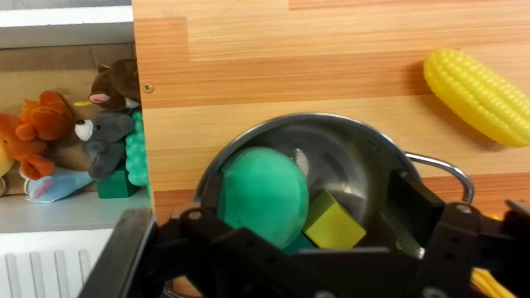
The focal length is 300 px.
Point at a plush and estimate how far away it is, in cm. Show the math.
Pixel: (102, 130)
Edge pixels: (99, 112), (116, 165)
Size in pixels = sqrt((116 - 99)^2 + (165 - 112)^2) = 56 px
Physical size: about 5.3 cm
Depth = focal length * physical size / size in pixels = 300 * 5.3 / 56 = 28.4 cm
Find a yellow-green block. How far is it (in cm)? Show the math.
Pixel: (332, 229)
Edge pixels: (314, 242), (346, 210)
Size in pixels = sqrt((346 - 314)^2 + (242 - 210)^2) = 45 px
Physical size: about 3.1 cm
Depth = focal length * physical size / size in pixels = 300 * 3.1 / 45 = 20.7 cm
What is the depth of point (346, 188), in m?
0.221
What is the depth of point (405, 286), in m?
0.078
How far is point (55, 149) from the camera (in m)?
0.320
